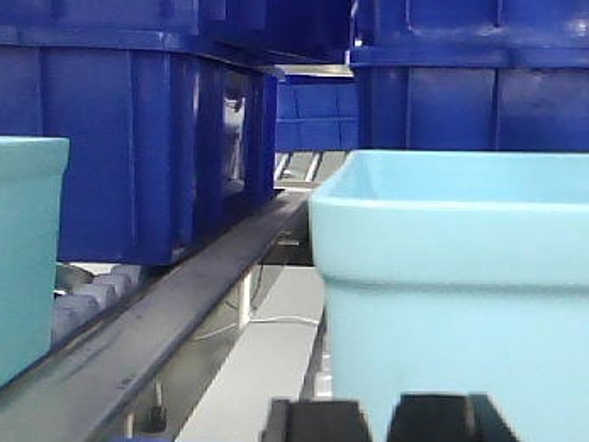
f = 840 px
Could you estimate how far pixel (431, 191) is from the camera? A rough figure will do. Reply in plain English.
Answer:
Pixel (431, 191) is at a depth of 16 inches.
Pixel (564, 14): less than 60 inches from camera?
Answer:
Yes.
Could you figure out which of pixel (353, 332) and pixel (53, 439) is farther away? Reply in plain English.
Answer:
Of pixel (353, 332) and pixel (53, 439), the one farther from the camera is pixel (53, 439).
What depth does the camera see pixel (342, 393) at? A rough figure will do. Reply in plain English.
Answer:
The estimated depth of pixel (342, 393) from the camera is 9 inches.
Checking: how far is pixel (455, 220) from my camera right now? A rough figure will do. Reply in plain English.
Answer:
In camera coordinates, pixel (455, 220) has a depth of 8 inches.
